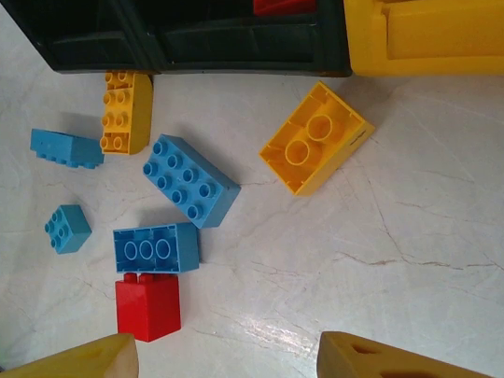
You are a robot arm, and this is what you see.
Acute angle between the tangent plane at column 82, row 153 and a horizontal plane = 89 deg
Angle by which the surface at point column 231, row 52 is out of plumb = 42 deg
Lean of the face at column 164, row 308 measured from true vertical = 0 deg
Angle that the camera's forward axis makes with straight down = 31 deg
